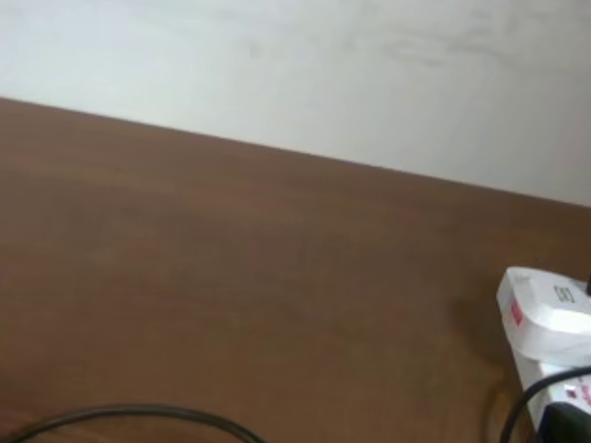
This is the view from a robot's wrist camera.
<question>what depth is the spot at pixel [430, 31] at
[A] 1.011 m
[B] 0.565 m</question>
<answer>B</answer>
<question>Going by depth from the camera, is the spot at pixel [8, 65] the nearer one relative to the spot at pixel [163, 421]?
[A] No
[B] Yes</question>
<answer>A</answer>
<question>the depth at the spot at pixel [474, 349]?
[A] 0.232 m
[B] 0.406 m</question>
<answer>B</answer>
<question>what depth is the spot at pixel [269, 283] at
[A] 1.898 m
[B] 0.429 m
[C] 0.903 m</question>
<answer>B</answer>
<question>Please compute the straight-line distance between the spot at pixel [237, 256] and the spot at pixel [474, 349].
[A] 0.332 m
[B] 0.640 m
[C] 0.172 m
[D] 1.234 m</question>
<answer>C</answer>
